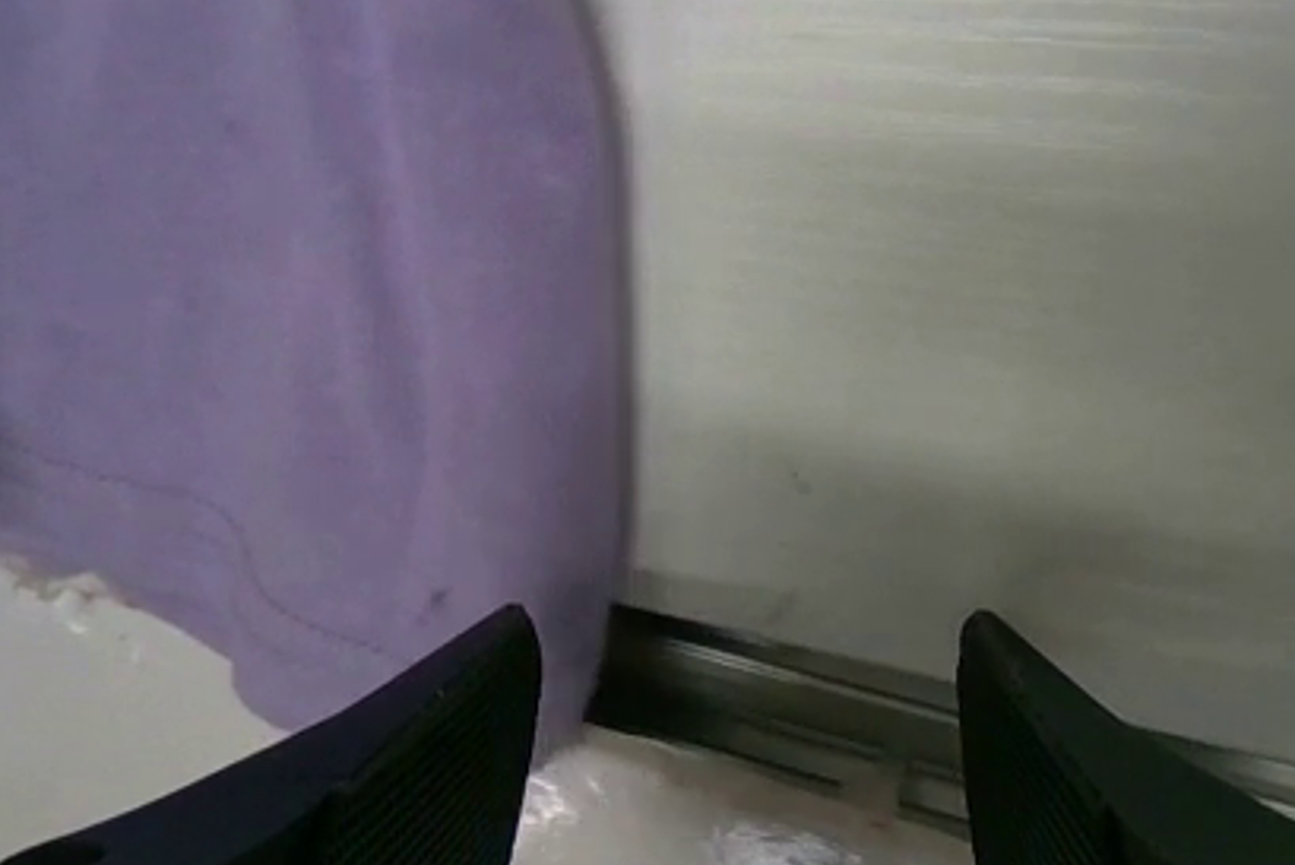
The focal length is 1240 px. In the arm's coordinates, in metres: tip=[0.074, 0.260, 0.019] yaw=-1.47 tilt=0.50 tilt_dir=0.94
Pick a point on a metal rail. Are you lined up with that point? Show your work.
Metal rail: pixel (831, 708)
Where the gripper would land: (776, 597)
Offset right in the image ≈ 0.007 m
Offset up in the image ≈ -0.016 m
Image right, in the arm's axes = (cos(yaw), sin(yaw)) = (cos(-1.47), sin(-1.47)) = (0.101, -0.995)
Image up, in the arm's axes = (-sin(yaw), cos(yaw)) = (0.995, 0.101)
Move = offset right * image right + offset up * image up = 0.007 * (0.101, -0.995) + (-0.016) * (0.995, 0.101) = (-0.015, -0.009) m
Goal = tip + move = (0.074, 0.260) + (-0.015, -0.009) = (0.059, 0.251) m
Distance to move = sqrt((-0.015)^2 + (-0.009)^2) = 0.017 m
Lined up (within 0.02 m)? 0.017 < 0.02, so yes
